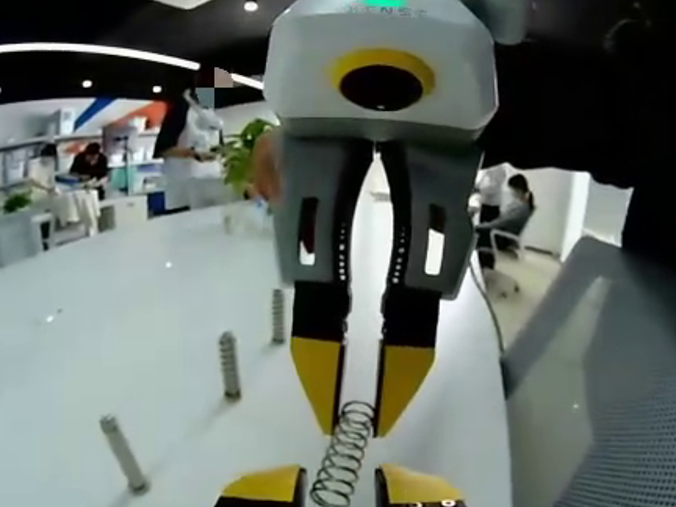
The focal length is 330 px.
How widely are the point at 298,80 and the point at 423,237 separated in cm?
7.4

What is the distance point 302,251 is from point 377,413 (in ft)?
0.244

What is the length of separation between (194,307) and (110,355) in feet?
0.472

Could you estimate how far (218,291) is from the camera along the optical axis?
18.63 inches

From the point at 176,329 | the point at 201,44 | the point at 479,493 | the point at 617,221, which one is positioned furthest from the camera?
the point at 201,44

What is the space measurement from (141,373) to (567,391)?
1.269ft

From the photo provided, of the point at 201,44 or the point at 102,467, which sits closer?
the point at 102,467

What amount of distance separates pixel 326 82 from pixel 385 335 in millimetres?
93

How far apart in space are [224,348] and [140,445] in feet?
0.332

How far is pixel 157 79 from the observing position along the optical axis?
4148 millimetres

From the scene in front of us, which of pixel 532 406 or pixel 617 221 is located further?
pixel 617 221

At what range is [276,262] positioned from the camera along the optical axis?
0.639 m

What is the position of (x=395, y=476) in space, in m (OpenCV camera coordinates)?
(0.017, 0.066, 0.082)

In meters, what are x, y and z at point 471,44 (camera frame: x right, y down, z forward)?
(0.035, -0.060, 0.074)

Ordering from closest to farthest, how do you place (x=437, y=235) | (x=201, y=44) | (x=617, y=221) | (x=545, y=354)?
1. (x=437, y=235)
2. (x=545, y=354)
3. (x=617, y=221)
4. (x=201, y=44)

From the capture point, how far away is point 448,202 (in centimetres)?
12.8

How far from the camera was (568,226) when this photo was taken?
392.2 centimetres

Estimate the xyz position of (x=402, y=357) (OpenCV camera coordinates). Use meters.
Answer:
(0.025, 0.040, 0.123)

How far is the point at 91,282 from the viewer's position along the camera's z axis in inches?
19.68

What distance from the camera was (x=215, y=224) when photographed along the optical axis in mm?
1053

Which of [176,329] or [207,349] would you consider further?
[176,329]

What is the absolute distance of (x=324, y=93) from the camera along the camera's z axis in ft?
0.306

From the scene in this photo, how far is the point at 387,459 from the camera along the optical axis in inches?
7.52
